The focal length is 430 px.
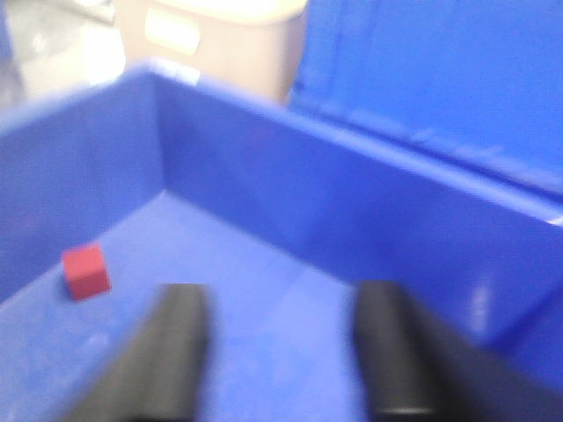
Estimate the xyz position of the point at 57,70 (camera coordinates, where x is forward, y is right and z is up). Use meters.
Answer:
(0.842, -0.428, 0.245)

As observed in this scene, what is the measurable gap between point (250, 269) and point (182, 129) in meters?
0.178

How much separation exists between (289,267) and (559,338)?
0.270 metres

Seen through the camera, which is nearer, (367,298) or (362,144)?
(367,298)

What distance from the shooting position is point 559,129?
363mm

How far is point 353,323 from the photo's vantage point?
0.105 m

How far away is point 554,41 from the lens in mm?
332

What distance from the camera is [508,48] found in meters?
0.350

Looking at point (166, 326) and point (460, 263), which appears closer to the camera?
point (166, 326)

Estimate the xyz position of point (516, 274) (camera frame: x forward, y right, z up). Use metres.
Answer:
(0.375, 0.202, -0.065)

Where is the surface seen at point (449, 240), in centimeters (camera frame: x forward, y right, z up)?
(39.2, 15.1, -3.8)

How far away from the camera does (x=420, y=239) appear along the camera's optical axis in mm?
407

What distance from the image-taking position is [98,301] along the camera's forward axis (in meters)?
0.444

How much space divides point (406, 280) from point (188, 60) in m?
0.340

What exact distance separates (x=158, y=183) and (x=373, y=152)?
295 mm

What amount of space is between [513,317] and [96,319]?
391mm

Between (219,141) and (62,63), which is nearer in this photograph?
(219,141)

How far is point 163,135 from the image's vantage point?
522mm

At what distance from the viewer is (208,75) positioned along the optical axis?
49.9 cm

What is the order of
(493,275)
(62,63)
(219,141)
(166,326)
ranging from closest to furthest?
(166,326)
(493,275)
(219,141)
(62,63)

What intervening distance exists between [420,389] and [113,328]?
0.404 m

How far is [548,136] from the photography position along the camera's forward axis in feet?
1.214

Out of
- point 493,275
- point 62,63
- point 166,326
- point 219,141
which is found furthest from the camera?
point 62,63
